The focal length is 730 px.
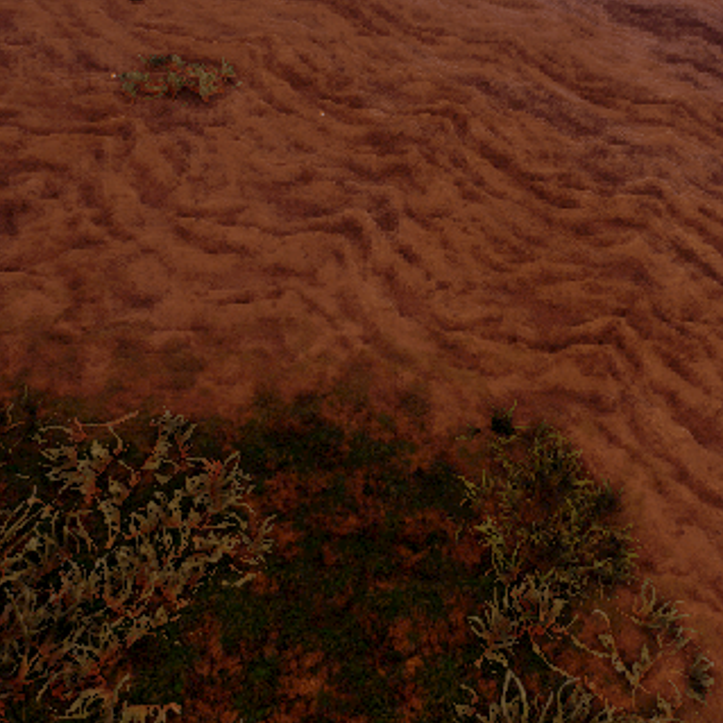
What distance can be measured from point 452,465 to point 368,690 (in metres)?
0.81

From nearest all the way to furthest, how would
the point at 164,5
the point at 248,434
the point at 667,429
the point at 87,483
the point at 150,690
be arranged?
1. the point at 150,690
2. the point at 87,483
3. the point at 248,434
4. the point at 667,429
5. the point at 164,5

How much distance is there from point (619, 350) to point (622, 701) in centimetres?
150

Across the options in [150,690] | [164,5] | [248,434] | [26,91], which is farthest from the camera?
[164,5]

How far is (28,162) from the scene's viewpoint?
12.2ft

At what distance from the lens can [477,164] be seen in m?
4.13

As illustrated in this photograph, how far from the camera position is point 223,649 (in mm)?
2394

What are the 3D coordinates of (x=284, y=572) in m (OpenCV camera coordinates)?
(-0.22, 0.64, 2.53)

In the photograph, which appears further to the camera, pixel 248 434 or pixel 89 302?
pixel 89 302

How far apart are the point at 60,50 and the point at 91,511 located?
3.14 m

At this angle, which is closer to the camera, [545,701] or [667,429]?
[545,701]

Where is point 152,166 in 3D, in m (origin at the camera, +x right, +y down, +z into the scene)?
(-1.06, -1.03, 3.79)

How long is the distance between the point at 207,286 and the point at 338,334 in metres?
0.63

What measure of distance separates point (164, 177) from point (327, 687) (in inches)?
98.7

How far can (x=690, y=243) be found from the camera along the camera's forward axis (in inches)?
153

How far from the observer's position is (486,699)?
92.9 inches

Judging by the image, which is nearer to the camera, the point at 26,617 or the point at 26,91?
the point at 26,617

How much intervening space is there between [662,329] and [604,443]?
82 centimetres

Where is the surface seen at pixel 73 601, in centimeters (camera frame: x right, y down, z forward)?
(-82, 67, 244)

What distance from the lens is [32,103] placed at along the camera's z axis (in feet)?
13.3

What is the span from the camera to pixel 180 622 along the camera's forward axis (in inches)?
95.3

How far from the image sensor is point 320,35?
16.3ft

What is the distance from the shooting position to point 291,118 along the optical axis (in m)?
4.23
